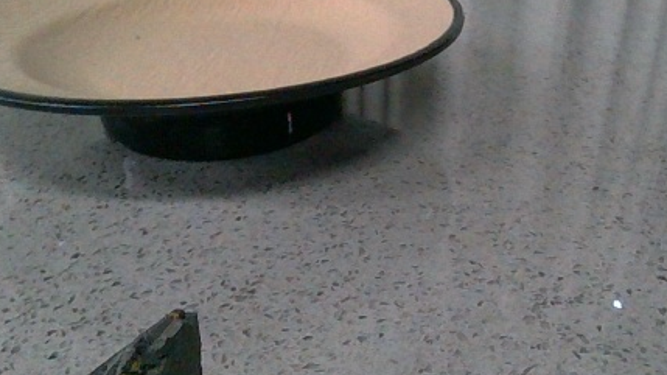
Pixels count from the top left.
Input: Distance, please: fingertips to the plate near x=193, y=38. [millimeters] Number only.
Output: 278
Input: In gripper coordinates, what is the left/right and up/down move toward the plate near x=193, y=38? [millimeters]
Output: 113 to the left; 25 down
